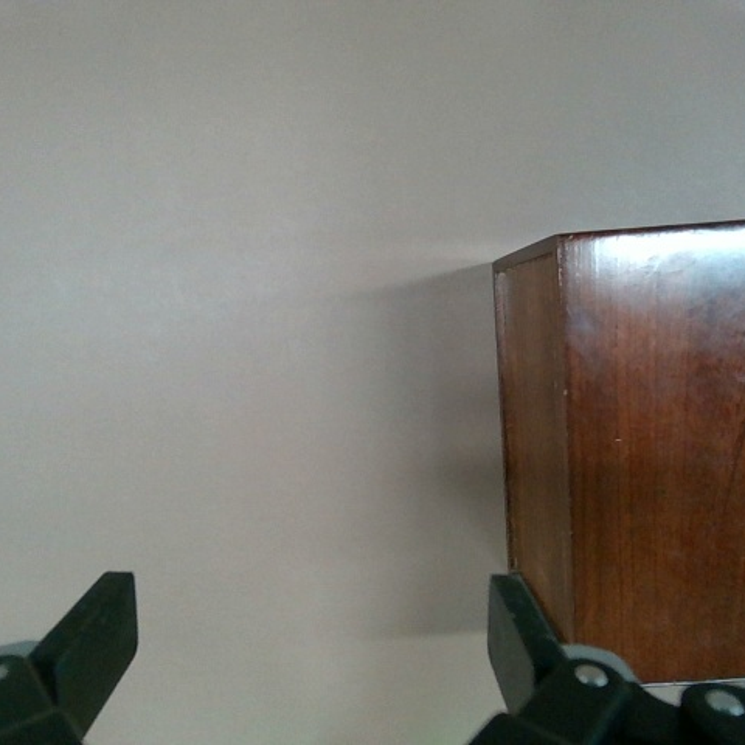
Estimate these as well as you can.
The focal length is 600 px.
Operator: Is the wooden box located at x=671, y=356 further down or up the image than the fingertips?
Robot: up
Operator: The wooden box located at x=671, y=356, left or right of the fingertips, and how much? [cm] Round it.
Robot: right 24
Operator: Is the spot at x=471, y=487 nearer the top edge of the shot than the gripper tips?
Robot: yes
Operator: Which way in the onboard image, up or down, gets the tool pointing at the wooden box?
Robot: up
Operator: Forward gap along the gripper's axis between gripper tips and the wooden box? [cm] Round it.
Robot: 27
